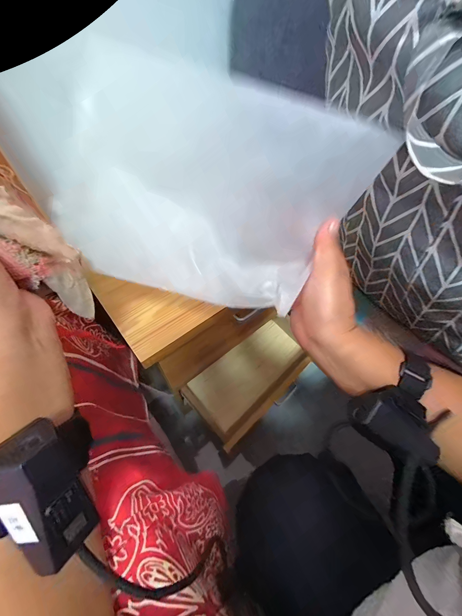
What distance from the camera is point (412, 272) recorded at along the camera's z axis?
30.9 centimetres

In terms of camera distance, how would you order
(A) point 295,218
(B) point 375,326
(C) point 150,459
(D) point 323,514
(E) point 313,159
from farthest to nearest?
(B) point 375,326 > (D) point 323,514 > (C) point 150,459 > (A) point 295,218 > (E) point 313,159

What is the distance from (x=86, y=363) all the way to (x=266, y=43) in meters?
0.525

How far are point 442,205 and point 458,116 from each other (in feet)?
0.279

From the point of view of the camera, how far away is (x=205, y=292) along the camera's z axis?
281mm

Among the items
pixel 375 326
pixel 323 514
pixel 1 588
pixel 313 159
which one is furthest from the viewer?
pixel 375 326

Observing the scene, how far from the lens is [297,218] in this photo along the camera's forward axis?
0.787 ft

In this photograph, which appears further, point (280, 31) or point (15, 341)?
point (280, 31)

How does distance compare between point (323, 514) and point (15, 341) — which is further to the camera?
point (323, 514)

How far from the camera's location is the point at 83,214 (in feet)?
0.811

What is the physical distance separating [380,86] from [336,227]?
0.396 feet

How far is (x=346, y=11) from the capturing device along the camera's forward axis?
21.4cm

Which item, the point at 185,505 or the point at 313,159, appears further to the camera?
the point at 185,505

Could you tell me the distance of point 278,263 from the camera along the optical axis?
0.261m

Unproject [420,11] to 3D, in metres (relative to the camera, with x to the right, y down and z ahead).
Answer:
(0.129, -0.202, 0.179)

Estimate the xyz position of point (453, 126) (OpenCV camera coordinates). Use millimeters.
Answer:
(160, -131, 190)

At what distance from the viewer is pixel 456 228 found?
252mm

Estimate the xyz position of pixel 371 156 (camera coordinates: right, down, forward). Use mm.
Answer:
(111, -119, 206)

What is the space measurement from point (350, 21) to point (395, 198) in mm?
157

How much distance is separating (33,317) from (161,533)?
21.2 centimetres

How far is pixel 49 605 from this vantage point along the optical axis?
154mm

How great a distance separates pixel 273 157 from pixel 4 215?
7.78 inches

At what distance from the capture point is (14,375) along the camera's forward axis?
14.7 cm
